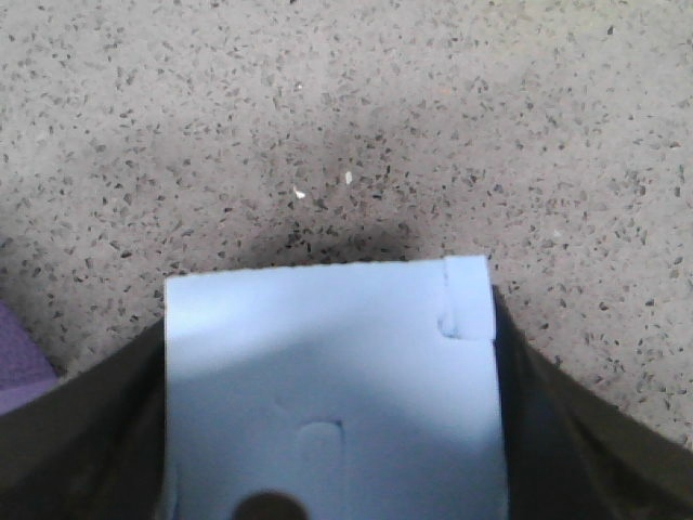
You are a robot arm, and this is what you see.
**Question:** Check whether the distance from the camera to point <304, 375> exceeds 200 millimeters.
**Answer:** no

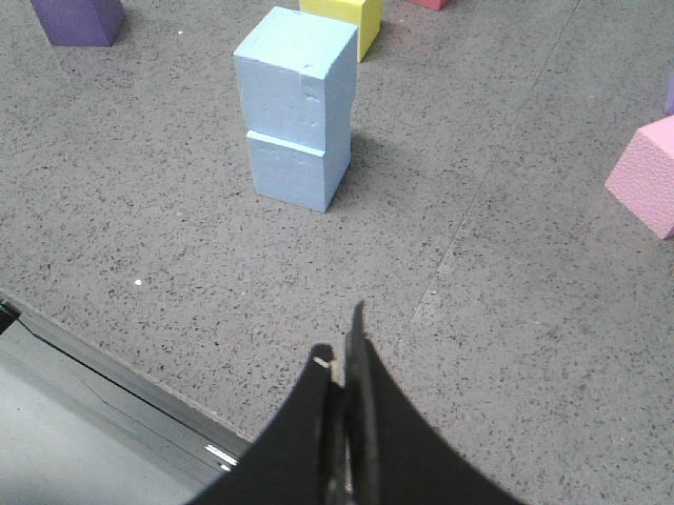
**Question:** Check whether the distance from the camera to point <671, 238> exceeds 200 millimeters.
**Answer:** yes

